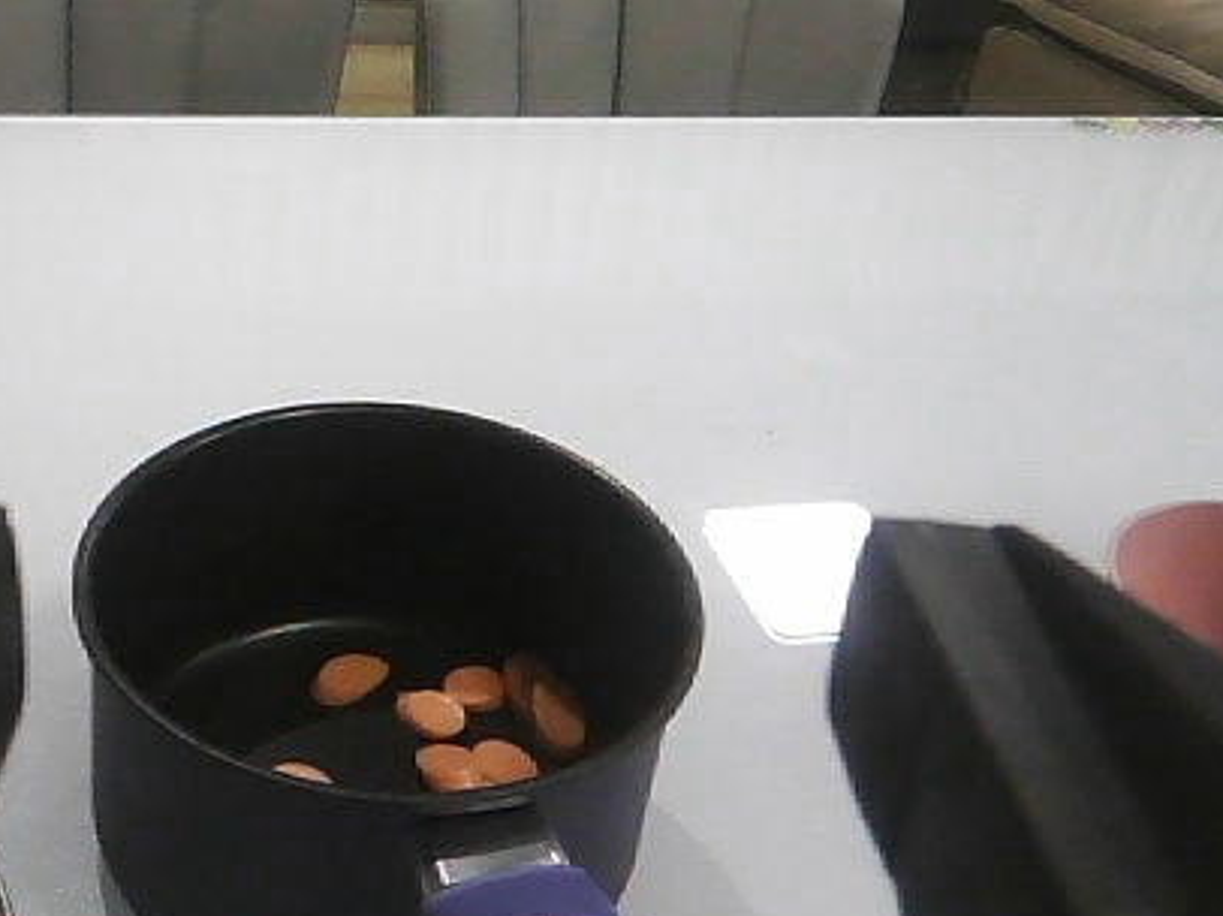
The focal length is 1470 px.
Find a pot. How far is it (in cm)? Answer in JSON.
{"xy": [299, 537], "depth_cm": 48.8}
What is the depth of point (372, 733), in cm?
46.3
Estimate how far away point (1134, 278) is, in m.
0.835
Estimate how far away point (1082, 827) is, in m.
0.079
